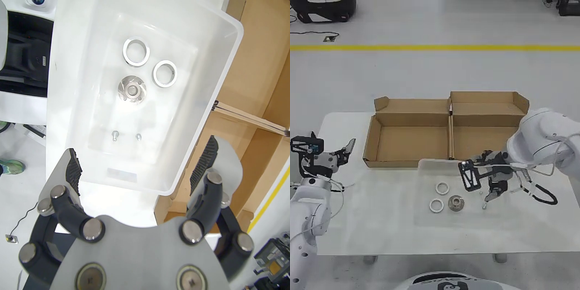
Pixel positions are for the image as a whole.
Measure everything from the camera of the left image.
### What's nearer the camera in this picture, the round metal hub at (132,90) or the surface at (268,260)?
round metal hub at (132,90)

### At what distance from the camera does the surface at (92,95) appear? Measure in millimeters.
255

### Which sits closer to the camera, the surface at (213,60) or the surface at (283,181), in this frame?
surface at (213,60)

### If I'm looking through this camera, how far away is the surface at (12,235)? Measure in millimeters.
1192

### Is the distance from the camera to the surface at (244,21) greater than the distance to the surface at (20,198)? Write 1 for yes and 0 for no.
0

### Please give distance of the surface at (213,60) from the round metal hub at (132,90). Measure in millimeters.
151

